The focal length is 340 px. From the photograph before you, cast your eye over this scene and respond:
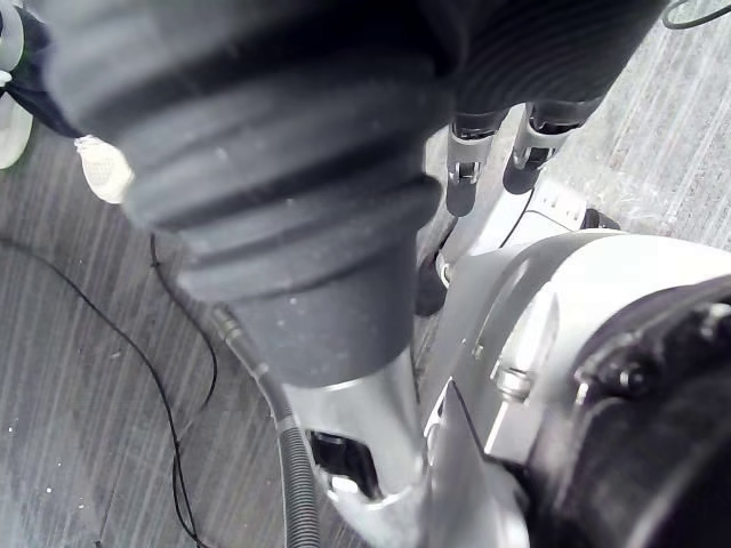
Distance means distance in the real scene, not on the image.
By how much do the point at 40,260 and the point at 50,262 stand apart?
28 millimetres

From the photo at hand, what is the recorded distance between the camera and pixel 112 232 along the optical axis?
2.332 ft

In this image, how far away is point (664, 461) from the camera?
7.6 cm

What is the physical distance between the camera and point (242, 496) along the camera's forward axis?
2.399 feet

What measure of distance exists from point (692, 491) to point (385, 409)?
0.214 feet

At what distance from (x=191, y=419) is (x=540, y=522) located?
77.7 cm

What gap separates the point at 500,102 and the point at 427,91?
0.221ft

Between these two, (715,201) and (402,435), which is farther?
(715,201)

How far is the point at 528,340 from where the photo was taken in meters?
0.119

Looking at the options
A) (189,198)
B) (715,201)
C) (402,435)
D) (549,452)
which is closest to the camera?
(189,198)

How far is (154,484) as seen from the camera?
30.21 inches

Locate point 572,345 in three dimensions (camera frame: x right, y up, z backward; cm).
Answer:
(7.1, -1.9, -11.4)

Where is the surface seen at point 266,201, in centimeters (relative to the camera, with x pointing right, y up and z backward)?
(-1.4, 1.3, -5.3)

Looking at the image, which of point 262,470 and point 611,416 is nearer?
point 611,416

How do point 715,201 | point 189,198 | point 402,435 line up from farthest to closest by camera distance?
point 715,201 > point 402,435 > point 189,198

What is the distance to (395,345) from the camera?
2.74 inches

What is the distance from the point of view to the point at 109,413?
0.767 metres

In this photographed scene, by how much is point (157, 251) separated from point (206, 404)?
331mm

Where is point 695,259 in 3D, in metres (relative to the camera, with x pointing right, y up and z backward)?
(0.113, 0.009, -0.114)

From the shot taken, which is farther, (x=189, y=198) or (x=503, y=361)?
(x=503, y=361)

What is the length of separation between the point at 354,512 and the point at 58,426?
3.393ft

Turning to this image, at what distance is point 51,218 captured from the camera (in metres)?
0.733

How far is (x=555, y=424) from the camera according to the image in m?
0.111
